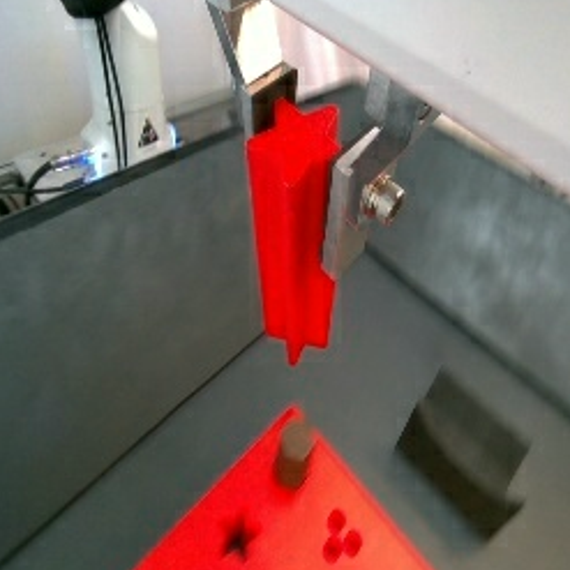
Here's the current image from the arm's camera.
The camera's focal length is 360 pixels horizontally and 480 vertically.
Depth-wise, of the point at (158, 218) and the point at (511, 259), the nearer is the point at (158, 218).
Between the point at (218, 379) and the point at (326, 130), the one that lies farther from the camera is the point at (218, 379).
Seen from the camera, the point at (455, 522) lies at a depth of 0.409 m.
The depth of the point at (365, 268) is 0.645 m.
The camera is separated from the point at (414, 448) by 0.428 m.
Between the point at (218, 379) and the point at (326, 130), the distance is 0.390 m.
